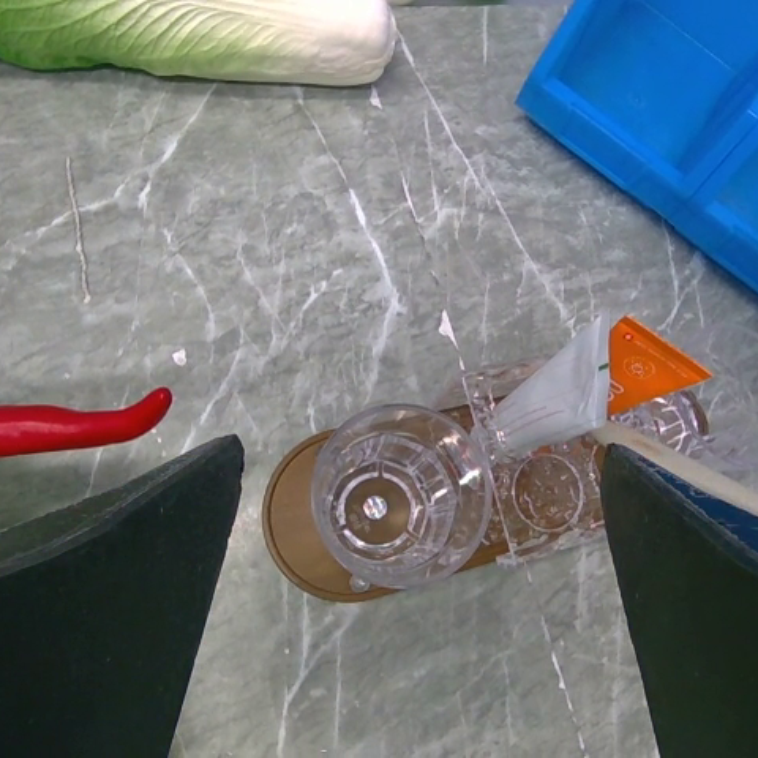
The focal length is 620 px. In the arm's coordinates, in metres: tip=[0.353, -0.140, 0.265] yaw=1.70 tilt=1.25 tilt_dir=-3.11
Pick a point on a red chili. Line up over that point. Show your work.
Red chili: pixel (35, 430)
Spot straight below the gripper: (336, 544)
Offset right in the picture ≈ -0.131 m
Offset up in the picture ≈ 0.031 m
Picture right, in the arm's axes = (cos(yaw), sin(yaw)) = (cos(1.70), sin(1.70)) = (-0.129, 0.992)
Picture up, in the arm's axes = (-sin(yaw), cos(yaw)) = (-0.992, -0.129)
Move = offset right × picture right + offset up × picture up = -0.131 × (-0.129, 0.992) + 0.031 × (-0.992, -0.129) = (-0.014, -0.134) m
Target = tip + move = (0.353, -0.140) + (-0.014, -0.134) = (0.339, -0.274) m
Length of the move = √((-0.014)² + (-0.134)²) = 0.135 m
Lined up before moving (within 0.02 m)? 0.135 ≥ 0.02, so no
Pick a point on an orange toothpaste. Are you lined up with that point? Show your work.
Orange toothpaste: pixel (645, 363)
Spot straight below the gripper: (336, 544)
Offset right in the picture ≈ 0.120 m
Offset up in the picture ≈ 0.070 m
Picture right, in the arm's axes = (cos(yaw), sin(yaw)) = (cos(1.70), sin(1.70)) = (-0.129, 0.992)
Picture up, in the arm's axes = (-sin(yaw), cos(yaw)) = (-0.992, -0.129)
Move = offset right × picture right + offset up × picture up = 0.120 × (-0.129, 0.992) + 0.070 × (-0.992, -0.129) = (-0.085, 0.110) m
Target = tip + move = (0.353, -0.140) + (-0.085, 0.110) = (0.268, -0.030) m
Length of the move = √((-0.085)² + 0.110²) = 0.139 m
Lined up (within 0.02 m)? 0.139 ≥ 0.02, so no
